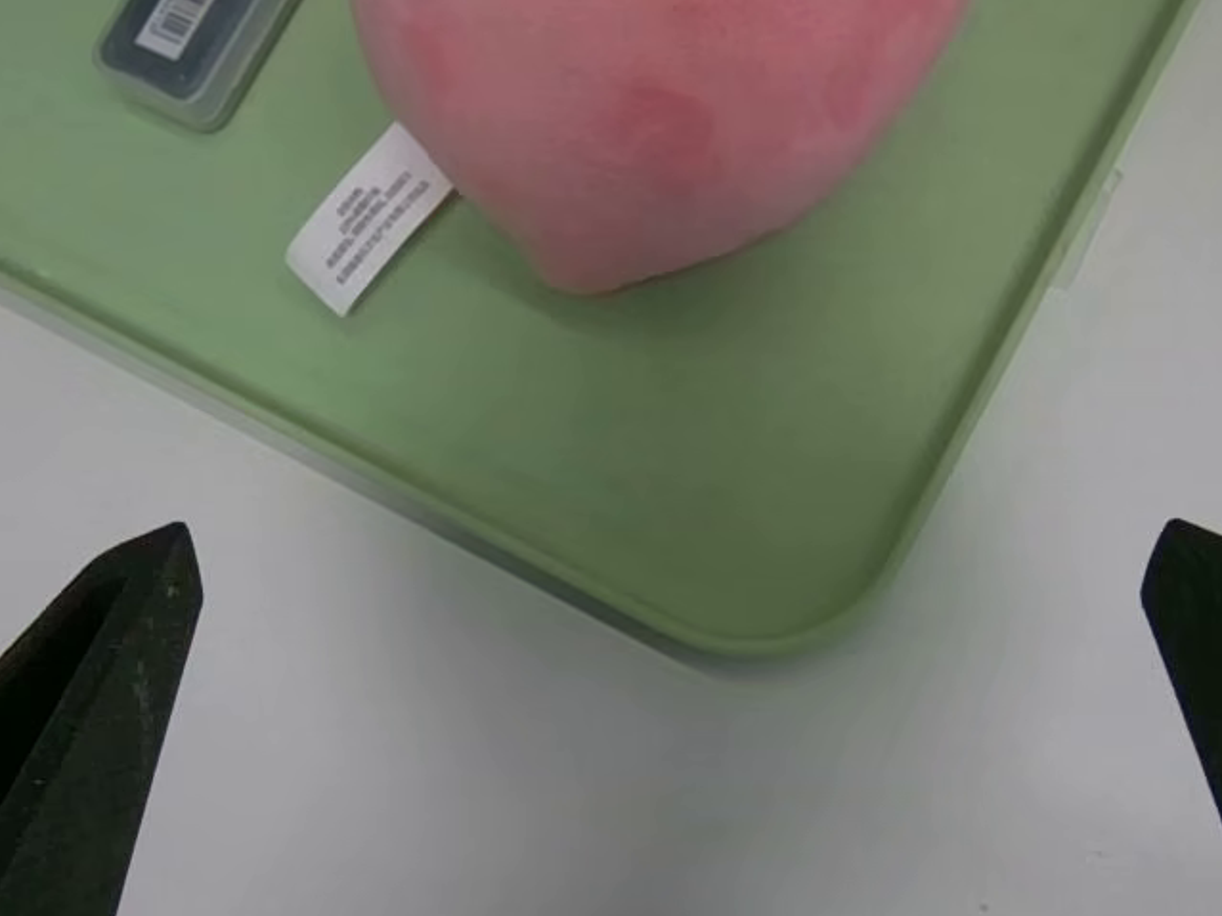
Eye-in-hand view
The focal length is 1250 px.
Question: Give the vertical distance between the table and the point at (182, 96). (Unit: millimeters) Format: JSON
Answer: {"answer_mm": 16}

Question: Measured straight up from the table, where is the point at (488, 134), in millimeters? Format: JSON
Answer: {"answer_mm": 53}

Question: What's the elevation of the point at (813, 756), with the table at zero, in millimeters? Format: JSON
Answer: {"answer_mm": 0}

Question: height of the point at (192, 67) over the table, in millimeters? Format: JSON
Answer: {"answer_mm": 17}

